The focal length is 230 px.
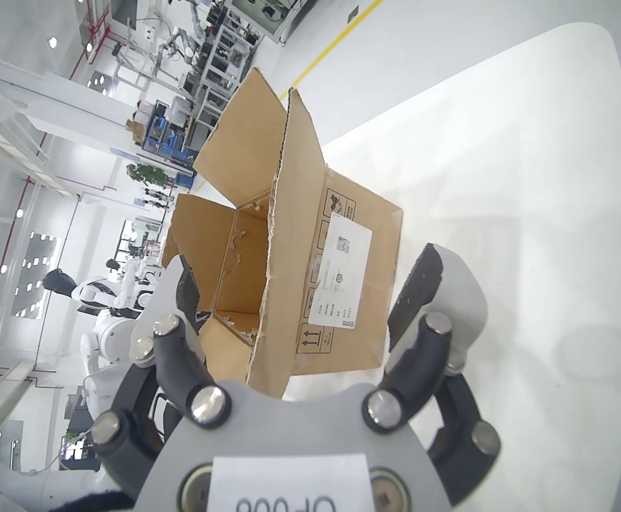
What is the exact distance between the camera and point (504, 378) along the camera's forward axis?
0.733 ft

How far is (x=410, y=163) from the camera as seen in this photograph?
14.05 inches

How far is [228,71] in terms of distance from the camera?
4067 mm

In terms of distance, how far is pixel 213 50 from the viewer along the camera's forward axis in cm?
384.7

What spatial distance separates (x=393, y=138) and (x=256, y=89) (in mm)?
264

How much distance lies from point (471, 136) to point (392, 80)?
4.326ft

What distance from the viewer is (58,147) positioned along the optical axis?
18.961 ft

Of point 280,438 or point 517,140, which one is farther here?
point 517,140

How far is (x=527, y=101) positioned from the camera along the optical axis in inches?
9.54

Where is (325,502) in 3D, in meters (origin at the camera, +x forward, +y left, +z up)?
(0.047, -0.003, -0.052)

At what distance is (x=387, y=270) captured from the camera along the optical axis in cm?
32.4

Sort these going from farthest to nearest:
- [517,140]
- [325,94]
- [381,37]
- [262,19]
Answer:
[262,19]
[325,94]
[381,37]
[517,140]

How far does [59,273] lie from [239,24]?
5.15 m

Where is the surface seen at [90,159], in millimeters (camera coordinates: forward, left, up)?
(6172, 6505, 2834)

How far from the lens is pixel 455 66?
0.98 m

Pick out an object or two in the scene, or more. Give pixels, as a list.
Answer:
- box (292, 195)

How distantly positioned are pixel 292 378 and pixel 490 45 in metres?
1.43

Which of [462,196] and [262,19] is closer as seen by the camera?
[462,196]
